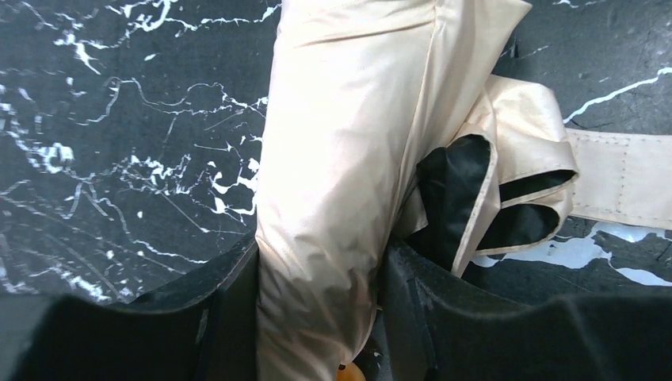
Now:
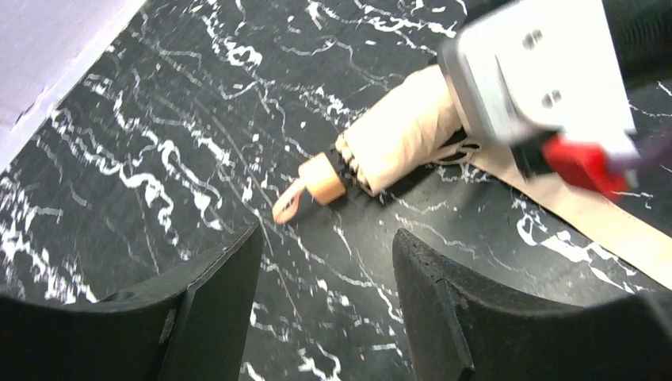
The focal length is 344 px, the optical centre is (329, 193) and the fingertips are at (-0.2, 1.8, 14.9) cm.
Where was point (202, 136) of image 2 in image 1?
[71, 276]
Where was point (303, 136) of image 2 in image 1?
[147, 230]
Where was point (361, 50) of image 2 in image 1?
[146, 74]
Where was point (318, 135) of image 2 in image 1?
[159, 220]
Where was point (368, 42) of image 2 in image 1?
[148, 57]
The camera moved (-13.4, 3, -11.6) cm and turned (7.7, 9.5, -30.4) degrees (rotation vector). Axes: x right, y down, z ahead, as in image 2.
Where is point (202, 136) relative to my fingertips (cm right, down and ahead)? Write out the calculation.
In image 1: (71, 276)
Lens distortion: small
Corrected for the turn = (71, 276) rotated by (-7.7, -9.5, 30.4) degrees = (-57, 155)
Shift in x = -57 - 202 = -259 px
Pixels from centre = -57 - 329 = -386 px
Depth = (focal length * move right - pixels from centre * move ahead) / shift = (344 * (-13.4) - (-386) * (-11.6)) / (-259) = (-4609.6 - 4477.6) / (-259) = -9087.2 / (-259) = 35.1 cm
Right of the camera = (x - centre x) * depth / focal length = (202 - 329) * 35.1 / 344 = -13.0 cm
Down from the camera = (y - centre y) * depth / focal length = (136 - 193) * 35.1 / 344 = -5.8 cm
From the fingertips = (right, down, depth) - fingertips = (-13.0, -5.8, 35.1) - (-0.2, 1.8, 14.9) = (-12.8, -7.6, 20.2) cm
Would the fingertips close on that exact spot? no
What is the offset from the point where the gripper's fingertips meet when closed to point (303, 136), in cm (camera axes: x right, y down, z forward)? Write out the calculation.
In image 1: (147, 230)
Lens distortion: small
Corrected for the turn = (147, 230) rotated by (-7.7, -9.5, 30.4) degrees = (62, 156)
Shift in x = 62 - 303 = -241 px
Pixels from centre = 62 - 329 = -267 px
Depth = (focal length * move right - pixels from centre * move ahead) / shift = (344 * (-13.4) - (-267) * (-11.6)) / (-241) = (-4609.6 - 3097.2) / (-241) = -7706.8 / (-241) = 32.0 cm
Right of the camera = (x - centre x) * depth / focal length = (303 - 329) * 32.0 / 344 = -2.4 cm
Down from the camera = (y - centre y) * depth / focal length = (136 - 193) * 32.0 / 344 = -5.3 cm
From the fingertips = (right, down, depth) - fingertips = (-2.4, -5.3, 32.0) - (-0.2, 1.8, 14.9) = (-2.2, -7.1, 17.1) cm
Would the fingertips close on that exact spot? no
